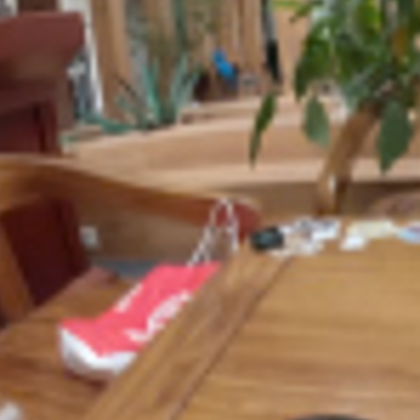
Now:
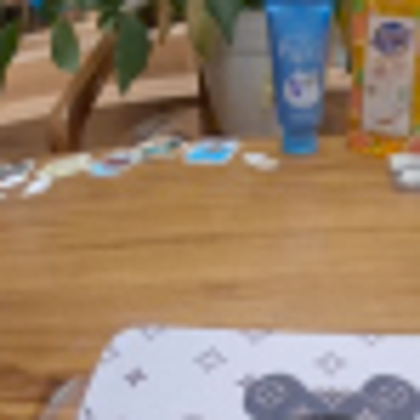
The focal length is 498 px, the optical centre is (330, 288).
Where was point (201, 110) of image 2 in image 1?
out of view
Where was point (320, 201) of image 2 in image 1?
out of view
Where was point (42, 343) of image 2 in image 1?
[419, 354]
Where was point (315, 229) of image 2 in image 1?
out of view
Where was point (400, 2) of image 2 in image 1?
out of view
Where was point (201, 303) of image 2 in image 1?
out of view
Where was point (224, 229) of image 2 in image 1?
out of view
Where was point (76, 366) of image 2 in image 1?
out of view
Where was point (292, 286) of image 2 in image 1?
out of view
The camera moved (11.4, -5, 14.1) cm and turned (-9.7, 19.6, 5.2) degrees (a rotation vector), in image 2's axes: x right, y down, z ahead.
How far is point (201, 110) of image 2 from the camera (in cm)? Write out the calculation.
Same point in image 1: out of view, so can't triangulate
Depth ≈ 121.5 cm
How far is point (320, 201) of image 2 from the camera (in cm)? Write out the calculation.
Same point in image 1: out of view, so can't triangulate
Depth ≈ 42.0 cm
